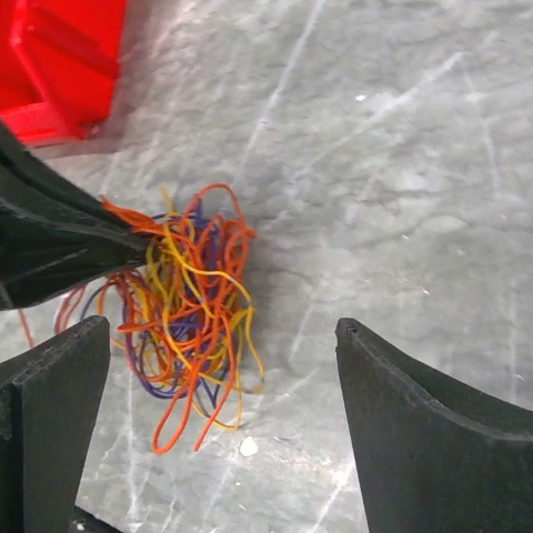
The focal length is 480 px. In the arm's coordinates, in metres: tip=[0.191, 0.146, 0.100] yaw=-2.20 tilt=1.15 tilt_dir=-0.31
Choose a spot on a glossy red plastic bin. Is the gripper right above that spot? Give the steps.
Glossy red plastic bin: at (34, 47)
Going straight down, the gripper lands at: (344, 334)
Gap right in the picture ≈ -0.154 m
Gap up in the picture ≈ 0.170 m
Picture right, in the arm's axes = (cos(yaw), sin(yaw)) = (cos(-2.20), sin(-2.20)) = (-0.589, -0.808)
Picture up, in the arm's axes = (-sin(yaw), cos(yaw)) = (0.808, -0.589)
Move = gap right × picture right + gap up × picture up = -0.154 × (-0.589, -0.808) + 0.170 × (0.808, -0.589) = (0.228, 0.024) m
Target = tip + move = (0.191, 0.146) + (0.228, 0.024) = (0.419, 0.170) m
Distance to move = √(0.228² + 0.024²) = 0.229 m
Lined up (within 0.02 m)? 0.229 ≥ 0.02, so no
